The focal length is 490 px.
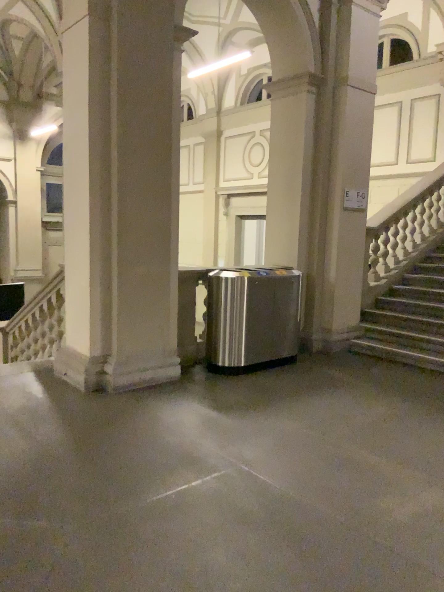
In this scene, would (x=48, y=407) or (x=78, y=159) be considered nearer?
(x=48, y=407)

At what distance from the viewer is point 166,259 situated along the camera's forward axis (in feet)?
14.9

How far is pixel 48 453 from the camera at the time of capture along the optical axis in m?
3.08

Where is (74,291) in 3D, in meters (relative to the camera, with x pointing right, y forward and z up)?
(-1.30, 4.37, -0.02)

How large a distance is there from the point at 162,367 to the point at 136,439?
127 centimetres

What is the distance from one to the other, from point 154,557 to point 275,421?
5.76 ft

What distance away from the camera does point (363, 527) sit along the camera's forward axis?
2.40m

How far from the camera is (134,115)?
164 inches

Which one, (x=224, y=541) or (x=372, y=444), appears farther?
(x=372, y=444)

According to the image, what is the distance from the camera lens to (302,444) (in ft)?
10.9

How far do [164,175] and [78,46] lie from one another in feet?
4.14

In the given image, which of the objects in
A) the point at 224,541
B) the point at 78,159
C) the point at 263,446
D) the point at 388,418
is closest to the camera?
the point at 224,541

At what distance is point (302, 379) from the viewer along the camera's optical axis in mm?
4848

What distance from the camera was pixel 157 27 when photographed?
420 cm

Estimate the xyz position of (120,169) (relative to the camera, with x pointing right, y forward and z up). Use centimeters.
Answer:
(-85, 414, 101)

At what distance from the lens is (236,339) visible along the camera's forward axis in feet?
15.6

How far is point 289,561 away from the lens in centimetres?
213

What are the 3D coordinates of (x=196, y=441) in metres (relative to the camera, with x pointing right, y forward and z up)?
(-0.17, 3.32, -1.03)

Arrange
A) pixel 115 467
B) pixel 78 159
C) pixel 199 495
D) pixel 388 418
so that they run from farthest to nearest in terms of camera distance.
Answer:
pixel 78 159
pixel 388 418
pixel 115 467
pixel 199 495

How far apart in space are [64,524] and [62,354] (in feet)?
8.01

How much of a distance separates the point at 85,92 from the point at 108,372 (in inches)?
93.3

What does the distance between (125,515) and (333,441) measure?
5.17 feet
